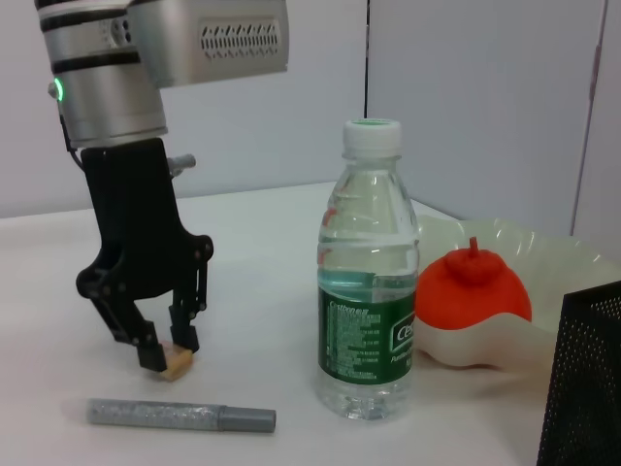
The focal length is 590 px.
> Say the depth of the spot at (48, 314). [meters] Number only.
0.492
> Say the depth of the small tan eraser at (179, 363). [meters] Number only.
0.401
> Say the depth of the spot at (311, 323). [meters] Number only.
0.478
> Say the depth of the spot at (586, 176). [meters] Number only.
0.565
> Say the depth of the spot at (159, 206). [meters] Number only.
0.347
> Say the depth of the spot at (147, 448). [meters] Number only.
0.336
